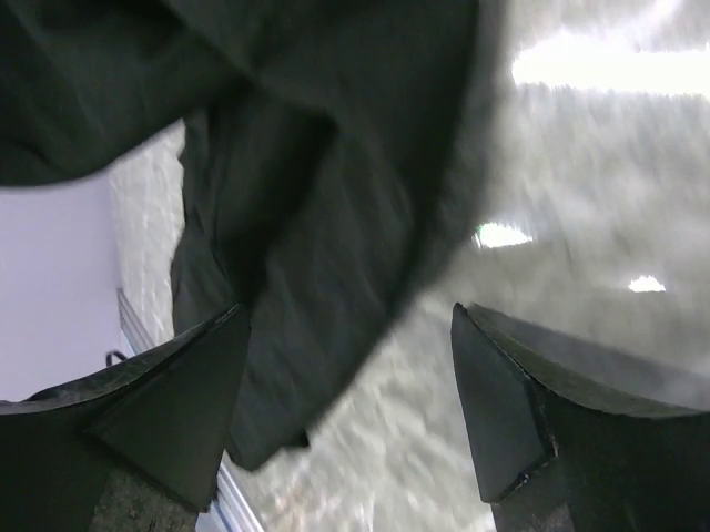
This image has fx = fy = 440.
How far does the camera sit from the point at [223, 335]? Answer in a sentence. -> The camera is separated from the point at [223, 335] by 4.8 inches.
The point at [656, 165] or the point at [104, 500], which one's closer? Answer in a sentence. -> In this photo, of the point at [104, 500] and the point at [656, 165], the one closer to the camera is the point at [104, 500].
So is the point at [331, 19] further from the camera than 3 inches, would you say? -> yep
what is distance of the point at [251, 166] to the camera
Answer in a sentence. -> In camera coordinates, the point at [251, 166] has a depth of 6.9 inches.
